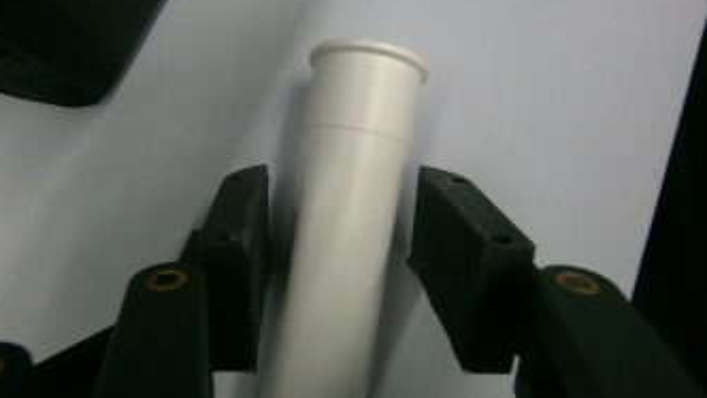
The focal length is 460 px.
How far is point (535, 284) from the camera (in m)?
0.07
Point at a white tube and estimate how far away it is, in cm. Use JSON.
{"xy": [369, 73], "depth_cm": 9.5}
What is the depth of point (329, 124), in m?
0.10
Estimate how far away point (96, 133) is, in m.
0.12
